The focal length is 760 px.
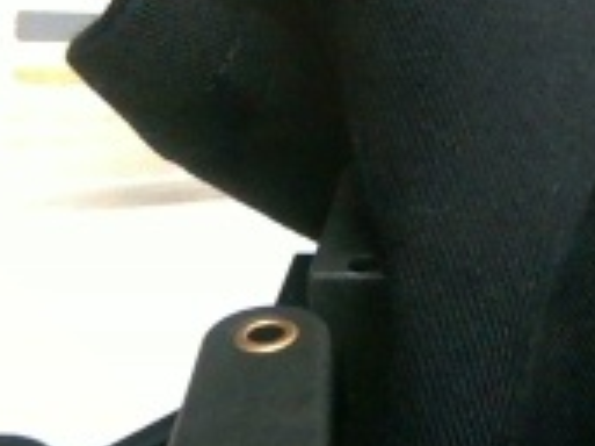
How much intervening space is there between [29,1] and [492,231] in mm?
331

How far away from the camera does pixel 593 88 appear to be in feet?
0.28

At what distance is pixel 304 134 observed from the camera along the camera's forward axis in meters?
0.11

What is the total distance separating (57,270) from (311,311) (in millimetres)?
235

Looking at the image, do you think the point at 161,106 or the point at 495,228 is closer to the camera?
the point at 495,228

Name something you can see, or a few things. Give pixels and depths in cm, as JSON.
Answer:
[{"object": "black cloth", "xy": [474, 168], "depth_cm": 7.8}]

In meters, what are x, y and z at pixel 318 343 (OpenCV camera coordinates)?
(0.002, 0.011, 0.071)

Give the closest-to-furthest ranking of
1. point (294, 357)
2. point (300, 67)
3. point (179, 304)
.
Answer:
point (294, 357) → point (300, 67) → point (179, 304)

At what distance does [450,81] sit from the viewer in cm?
8.0

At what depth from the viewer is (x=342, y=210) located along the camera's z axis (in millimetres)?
88

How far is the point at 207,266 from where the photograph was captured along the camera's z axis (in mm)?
315

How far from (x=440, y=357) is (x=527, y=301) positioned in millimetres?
10

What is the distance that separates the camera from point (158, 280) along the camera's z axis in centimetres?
30.5

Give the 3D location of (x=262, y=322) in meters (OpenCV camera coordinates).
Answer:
(-0.003, 0.009, 0.074)

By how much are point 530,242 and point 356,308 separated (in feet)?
0.06

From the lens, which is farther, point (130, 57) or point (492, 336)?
point (130, 57)

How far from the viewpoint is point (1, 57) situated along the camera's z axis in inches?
10.30

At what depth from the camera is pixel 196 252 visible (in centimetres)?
31.7
